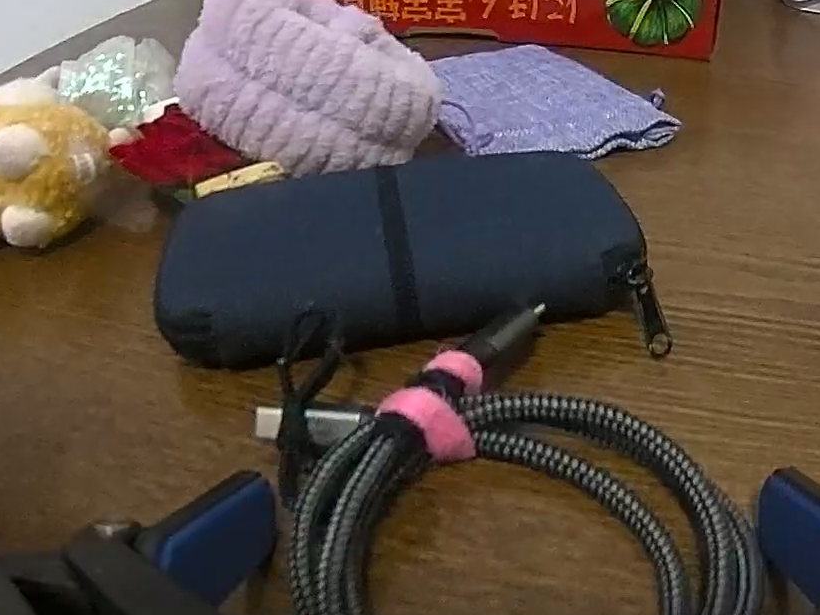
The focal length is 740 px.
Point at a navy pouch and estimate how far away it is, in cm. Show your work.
Position in the image: (437, 244)
Edges: (159, 266), (645, 253)
Apparent size = sqrt((645 - 159)**2 + (266 - 253)**2) = 486 px
True size ~ 13.8 cm
Distance from the camera = focal length * true size / apparent size = 740 * 13.8 / 486 = 21.0 cm
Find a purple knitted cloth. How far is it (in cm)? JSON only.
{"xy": [293, 77], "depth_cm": 23.7}
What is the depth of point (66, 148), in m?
0.232
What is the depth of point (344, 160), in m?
0.252
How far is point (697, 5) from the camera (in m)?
0.397
